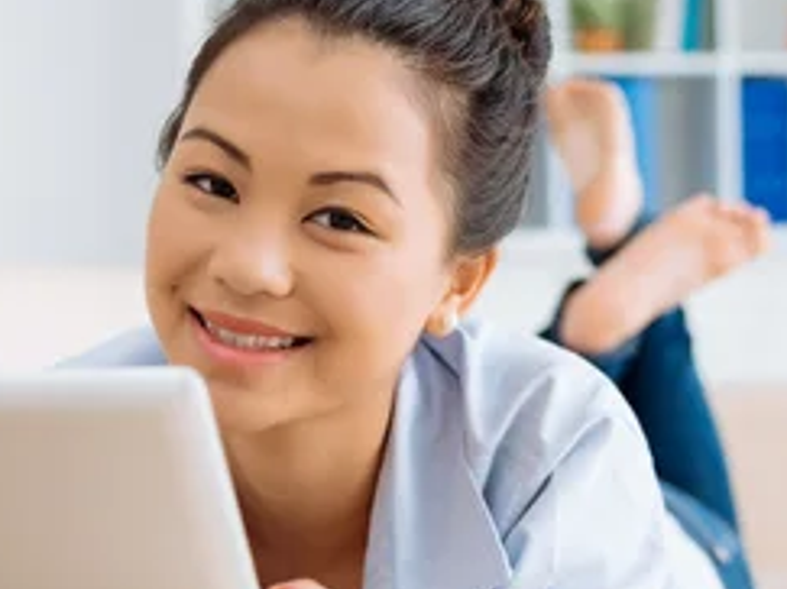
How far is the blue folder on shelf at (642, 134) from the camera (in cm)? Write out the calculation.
Endpoints: (627, 77), (659, 205)
True span ≈ 25.2 cm
Span in the image = sqrt((659 - 627)^2 + (205 - 77)^2) = 132 px
Focal length ≈ 2000 px
Depth = focal length * true span / span in the image = 2000 * 25.2 / 132 = 381.8 cm
